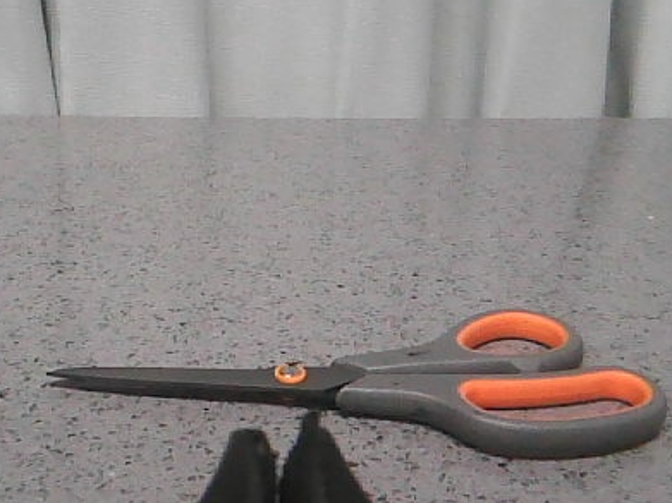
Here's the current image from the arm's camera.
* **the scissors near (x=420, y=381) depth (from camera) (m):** 0.278
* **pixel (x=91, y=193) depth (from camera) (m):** 0.447
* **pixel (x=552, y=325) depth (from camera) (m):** 0.321
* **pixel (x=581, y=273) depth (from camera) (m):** 0.388
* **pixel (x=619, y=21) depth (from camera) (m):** 0.646
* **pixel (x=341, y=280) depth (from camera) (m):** 0.367
